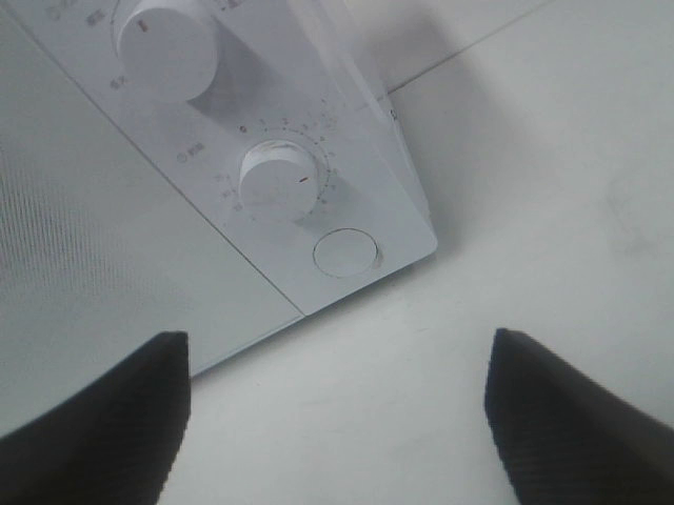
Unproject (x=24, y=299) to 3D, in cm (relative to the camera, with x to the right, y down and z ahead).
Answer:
(-17.0, 3.7, 28.9)

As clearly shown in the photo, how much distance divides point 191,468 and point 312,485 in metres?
0.10

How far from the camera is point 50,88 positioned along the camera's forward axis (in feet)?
0.73

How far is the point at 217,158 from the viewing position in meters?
0.25

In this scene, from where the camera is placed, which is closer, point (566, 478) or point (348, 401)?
point (566, 478)

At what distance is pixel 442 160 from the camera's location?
383mm

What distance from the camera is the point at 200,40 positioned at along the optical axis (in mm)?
203

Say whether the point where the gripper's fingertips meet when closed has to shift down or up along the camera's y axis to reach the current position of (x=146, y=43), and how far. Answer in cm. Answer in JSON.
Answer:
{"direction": "up", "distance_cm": 10.2}

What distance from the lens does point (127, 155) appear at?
0.799 feet

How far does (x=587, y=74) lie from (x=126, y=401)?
1.188 ft

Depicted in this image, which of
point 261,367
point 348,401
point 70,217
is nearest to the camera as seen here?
point 70,217

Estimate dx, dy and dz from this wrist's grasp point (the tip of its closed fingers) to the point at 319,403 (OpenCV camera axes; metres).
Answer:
(-0.010, 0.067, 0.180)

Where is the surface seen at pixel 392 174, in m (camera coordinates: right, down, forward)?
(0.028, -0.029, 0.264)

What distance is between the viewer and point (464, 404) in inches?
9.68

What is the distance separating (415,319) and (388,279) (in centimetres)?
4.2

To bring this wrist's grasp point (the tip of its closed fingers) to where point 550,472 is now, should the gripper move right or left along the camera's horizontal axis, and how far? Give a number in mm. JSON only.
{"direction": "right", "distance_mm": 37}

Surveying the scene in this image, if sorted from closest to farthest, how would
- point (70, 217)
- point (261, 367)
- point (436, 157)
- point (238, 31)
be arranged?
point (238, 31) → point (70, 217) → point (261, 367) → point (436, 157)

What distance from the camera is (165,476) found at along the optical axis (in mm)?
107

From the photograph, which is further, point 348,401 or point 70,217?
point 348,401

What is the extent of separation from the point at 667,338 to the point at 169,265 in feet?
0.78

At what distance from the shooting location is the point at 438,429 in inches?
9.67

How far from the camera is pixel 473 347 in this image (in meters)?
0.26

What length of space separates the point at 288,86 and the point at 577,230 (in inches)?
6.47

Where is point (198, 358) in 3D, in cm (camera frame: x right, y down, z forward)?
(-8.8, 8.1, 33.5)

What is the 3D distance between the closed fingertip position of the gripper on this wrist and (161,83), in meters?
0.14

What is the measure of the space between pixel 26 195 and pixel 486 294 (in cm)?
23.4
